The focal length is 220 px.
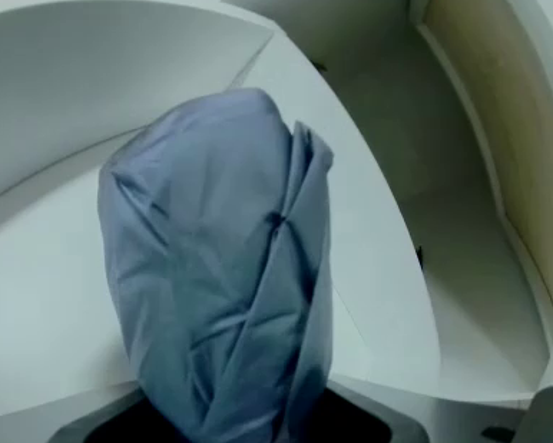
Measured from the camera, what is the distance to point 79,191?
0.316 meters

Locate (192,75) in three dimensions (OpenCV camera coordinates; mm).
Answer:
(-257, -505, 659)

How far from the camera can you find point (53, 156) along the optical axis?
0.327 meters

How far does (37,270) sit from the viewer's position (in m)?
0.206

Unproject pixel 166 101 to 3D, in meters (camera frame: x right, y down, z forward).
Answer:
(-0.293, -0.357, 0.555)

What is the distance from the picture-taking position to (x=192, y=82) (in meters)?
0.649

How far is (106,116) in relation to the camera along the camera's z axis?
41.9 centimetres

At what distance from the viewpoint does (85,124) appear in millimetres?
378

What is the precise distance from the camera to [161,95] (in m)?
0.549

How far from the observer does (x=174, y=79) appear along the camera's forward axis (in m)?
0.607
